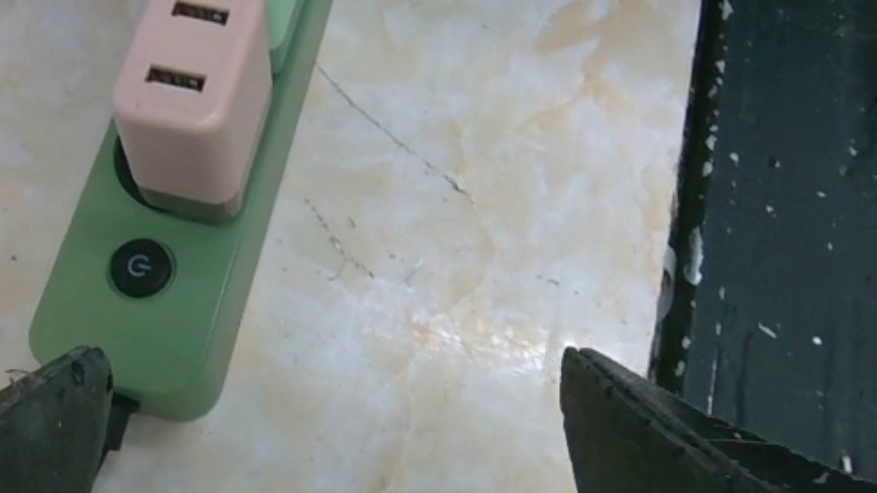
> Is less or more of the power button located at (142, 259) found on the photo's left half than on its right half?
More.
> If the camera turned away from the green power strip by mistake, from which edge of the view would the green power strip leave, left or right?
Left.
